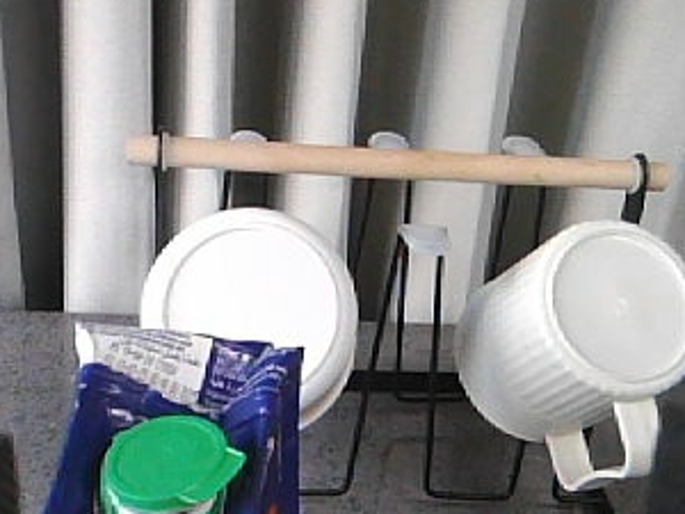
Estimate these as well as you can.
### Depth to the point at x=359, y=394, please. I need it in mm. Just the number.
637

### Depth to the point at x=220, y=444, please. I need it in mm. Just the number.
284

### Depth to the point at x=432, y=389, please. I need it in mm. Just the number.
622

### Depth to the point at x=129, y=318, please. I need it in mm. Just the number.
696

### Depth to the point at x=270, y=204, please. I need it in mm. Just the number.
671

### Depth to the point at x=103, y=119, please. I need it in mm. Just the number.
629

